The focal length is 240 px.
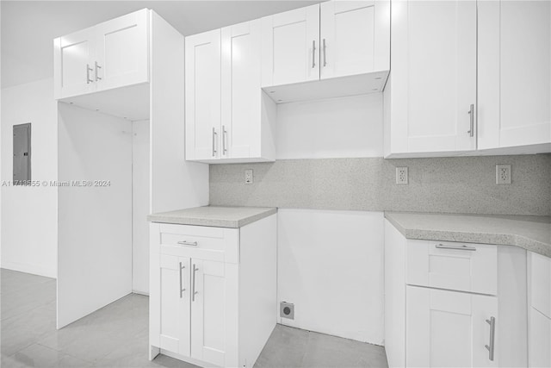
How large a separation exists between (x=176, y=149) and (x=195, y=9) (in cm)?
111

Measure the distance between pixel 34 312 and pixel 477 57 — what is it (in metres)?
3.85

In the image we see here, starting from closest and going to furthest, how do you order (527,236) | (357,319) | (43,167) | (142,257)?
(527,236)
(357,319)
(142,257)
(43,167)

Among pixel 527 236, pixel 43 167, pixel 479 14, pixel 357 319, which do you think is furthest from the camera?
pixel 43 167

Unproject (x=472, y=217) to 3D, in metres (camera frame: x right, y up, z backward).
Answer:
(1.22, -0.21, -1.46)

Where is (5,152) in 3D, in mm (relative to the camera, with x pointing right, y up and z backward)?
(-3750, 443, -3275)

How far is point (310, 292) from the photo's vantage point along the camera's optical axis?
6.30 feet

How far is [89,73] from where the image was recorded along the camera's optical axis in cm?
177

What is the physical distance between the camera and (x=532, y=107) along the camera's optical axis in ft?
3.69

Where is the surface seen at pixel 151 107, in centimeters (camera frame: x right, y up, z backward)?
(-84, 52, -161)

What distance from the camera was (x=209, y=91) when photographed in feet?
5.99

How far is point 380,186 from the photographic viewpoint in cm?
175

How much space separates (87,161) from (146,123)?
642mm

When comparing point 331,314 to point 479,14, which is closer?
point 479,14

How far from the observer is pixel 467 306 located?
1.05 meters

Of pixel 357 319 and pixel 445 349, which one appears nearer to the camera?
pixel 445 349

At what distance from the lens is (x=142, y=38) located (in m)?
1.62

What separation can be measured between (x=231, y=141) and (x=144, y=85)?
70 centimetres

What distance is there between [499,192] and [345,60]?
1.30 m

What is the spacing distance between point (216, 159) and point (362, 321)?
1666 mm

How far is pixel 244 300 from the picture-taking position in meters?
1.42

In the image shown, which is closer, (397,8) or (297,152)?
(397,8)

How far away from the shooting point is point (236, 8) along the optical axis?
183 cm
